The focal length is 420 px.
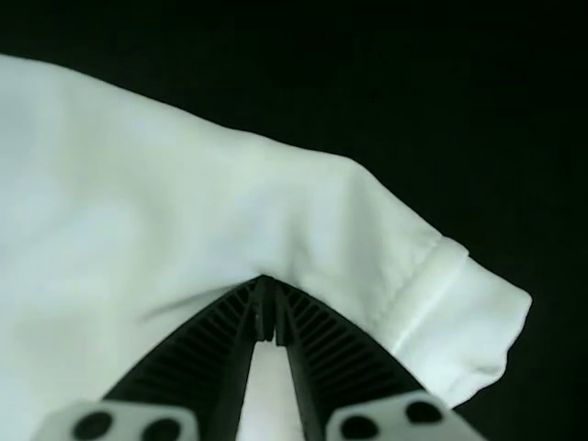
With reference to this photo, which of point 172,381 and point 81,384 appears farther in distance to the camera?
point 81,384

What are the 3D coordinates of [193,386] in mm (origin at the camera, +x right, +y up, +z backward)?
(-22, -38, -94)

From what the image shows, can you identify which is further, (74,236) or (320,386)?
(74,236)

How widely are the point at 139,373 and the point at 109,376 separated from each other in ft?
0.177

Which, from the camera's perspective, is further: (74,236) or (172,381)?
(74,236)

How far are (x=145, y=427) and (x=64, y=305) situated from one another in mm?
81

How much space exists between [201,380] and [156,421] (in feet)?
0.058

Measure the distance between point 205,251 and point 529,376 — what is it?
129 mm

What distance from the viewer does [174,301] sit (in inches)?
5.53

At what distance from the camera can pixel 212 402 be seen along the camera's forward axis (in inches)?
3.51

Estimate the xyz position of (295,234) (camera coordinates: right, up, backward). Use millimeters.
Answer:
(2, -6, -139)

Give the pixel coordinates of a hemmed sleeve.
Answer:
(459, 313)

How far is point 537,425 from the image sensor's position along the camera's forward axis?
0.159 meters

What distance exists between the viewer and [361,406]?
84mm

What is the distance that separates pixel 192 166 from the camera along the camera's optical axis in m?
0.138

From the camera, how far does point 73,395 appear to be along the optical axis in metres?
0.142

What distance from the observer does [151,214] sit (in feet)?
0.457

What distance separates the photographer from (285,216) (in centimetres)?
13.9
